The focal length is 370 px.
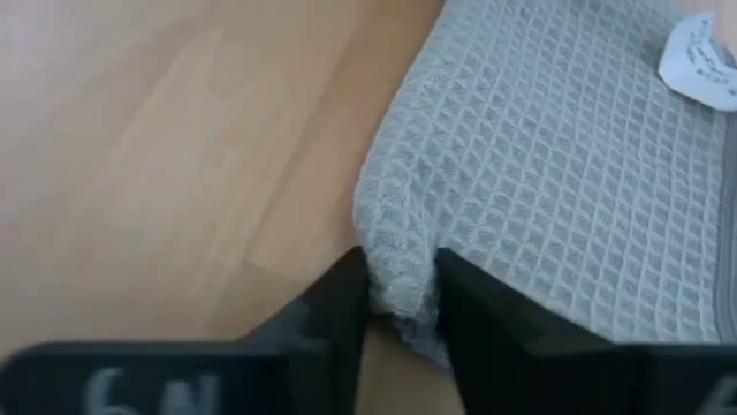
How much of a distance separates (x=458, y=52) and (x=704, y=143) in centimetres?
11.7

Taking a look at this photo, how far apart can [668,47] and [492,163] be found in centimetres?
11.4

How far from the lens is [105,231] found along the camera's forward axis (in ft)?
0.292

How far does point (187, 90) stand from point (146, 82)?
1.1 cm

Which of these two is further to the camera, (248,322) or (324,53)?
(324,53)

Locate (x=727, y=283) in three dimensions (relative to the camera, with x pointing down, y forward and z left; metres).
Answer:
(0.026, 0.131, -0.127)

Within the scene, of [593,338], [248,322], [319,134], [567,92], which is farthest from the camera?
[567,92]

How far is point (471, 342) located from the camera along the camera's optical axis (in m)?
0.085

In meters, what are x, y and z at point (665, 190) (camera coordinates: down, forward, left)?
(-0.007, 0.143, -0.115)

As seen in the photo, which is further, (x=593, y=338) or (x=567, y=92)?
(x=567, y=92)

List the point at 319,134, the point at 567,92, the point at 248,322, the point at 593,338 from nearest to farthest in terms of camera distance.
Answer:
the point at 593,338
the point at 248,322
the point at 319,134
the point at 567,92

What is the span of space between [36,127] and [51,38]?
27 mm

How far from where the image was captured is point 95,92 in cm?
9.8

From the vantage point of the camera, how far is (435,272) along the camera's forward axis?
9.9 centimetres

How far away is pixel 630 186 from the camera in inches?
5.48

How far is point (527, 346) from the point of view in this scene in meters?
0.060

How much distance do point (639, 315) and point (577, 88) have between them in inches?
3.47

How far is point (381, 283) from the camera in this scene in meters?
0.092

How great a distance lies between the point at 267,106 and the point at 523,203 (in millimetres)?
86

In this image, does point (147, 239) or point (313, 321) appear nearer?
point (313, 321)

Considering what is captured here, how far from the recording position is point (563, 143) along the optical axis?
13.7 cm

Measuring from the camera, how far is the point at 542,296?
0.365 feet

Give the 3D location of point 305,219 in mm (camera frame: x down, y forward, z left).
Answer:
(3, 99, 16)
